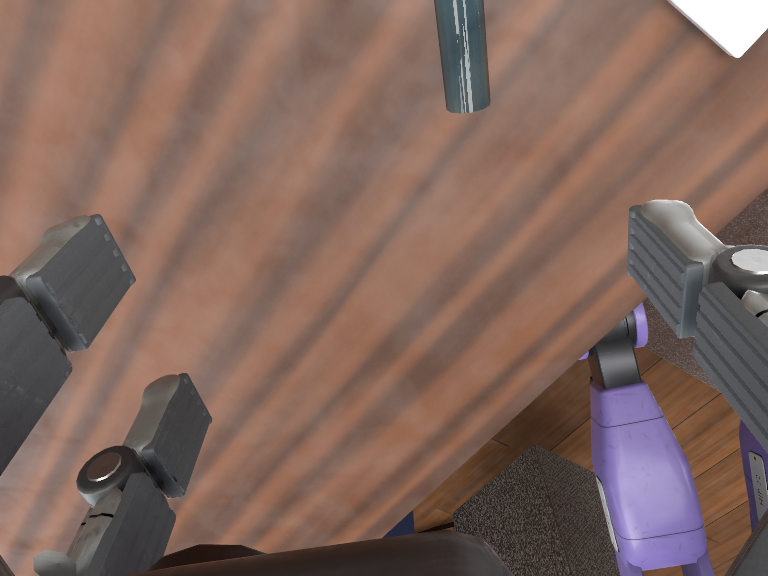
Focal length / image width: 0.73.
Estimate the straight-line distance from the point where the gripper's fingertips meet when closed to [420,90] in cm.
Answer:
16.8

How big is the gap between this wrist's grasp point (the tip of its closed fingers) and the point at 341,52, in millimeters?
170

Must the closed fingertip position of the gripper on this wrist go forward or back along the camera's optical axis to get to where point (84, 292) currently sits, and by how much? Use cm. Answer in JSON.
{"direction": "back", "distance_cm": 2.5}

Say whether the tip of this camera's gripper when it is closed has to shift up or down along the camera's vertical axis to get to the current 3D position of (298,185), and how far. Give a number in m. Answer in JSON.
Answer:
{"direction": "up", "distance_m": 0.057}

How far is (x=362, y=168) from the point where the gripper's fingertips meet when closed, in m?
0.17

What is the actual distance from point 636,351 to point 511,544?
0.55 meters

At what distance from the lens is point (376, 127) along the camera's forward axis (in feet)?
0.98

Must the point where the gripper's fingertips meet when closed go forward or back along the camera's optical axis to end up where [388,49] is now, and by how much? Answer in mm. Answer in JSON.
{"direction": "forward", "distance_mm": 123}

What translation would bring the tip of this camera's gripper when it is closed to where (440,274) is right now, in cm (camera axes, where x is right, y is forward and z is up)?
(3.5, 19.7, 0.8)

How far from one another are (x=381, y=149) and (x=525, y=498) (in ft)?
3.51

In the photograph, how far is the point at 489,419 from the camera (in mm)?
425

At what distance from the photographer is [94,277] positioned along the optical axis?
0.438ft

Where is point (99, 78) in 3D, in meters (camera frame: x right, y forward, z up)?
(-0.143, 0.283, 0.105)

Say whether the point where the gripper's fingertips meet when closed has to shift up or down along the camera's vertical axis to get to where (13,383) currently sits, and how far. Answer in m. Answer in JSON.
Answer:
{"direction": "down", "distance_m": 0.018}

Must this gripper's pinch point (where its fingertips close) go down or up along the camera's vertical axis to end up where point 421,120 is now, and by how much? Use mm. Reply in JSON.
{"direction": "up", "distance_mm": 87}

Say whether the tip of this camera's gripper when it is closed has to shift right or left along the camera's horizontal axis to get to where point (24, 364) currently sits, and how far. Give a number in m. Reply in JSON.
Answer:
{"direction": "left", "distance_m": 0.069}

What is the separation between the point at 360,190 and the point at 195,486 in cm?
30.0

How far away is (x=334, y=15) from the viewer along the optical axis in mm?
268

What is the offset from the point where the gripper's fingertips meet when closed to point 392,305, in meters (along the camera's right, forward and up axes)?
(0.005, 0.210, -0.012)

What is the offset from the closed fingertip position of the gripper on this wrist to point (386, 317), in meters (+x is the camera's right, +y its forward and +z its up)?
(0.001, 0.215, -0.020)
